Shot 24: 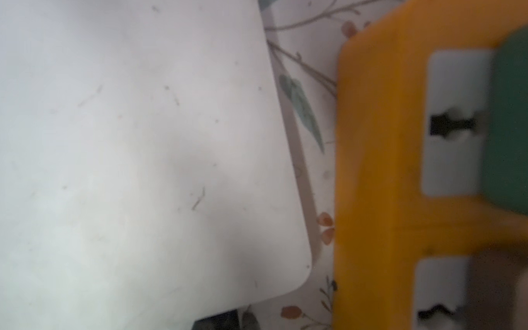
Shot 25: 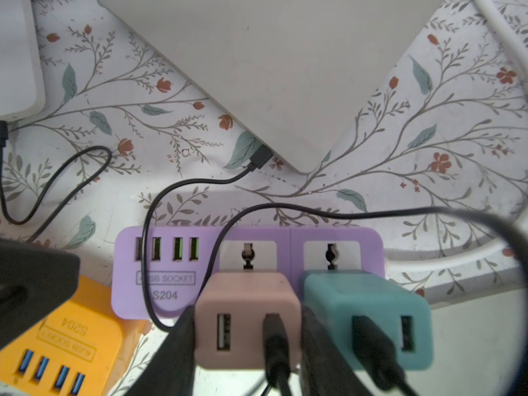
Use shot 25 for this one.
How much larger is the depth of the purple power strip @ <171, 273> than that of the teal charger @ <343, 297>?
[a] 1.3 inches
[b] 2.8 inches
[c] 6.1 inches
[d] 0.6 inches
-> [a]
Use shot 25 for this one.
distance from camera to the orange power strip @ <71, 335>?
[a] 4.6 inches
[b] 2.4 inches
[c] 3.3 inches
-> [a]
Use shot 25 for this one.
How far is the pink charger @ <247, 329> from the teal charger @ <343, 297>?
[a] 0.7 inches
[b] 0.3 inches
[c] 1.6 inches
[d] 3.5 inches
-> [c]
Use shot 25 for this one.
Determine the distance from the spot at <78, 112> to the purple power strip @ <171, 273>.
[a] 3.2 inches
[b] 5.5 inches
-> [b]
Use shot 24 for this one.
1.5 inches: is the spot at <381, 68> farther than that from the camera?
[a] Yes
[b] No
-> [a]
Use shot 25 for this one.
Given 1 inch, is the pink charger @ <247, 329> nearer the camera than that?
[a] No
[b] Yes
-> [a]
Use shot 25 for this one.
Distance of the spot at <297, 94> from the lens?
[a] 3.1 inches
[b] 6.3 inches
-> [b]
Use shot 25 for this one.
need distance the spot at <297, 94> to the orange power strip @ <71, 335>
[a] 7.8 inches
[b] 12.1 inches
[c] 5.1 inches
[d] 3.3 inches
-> [a]
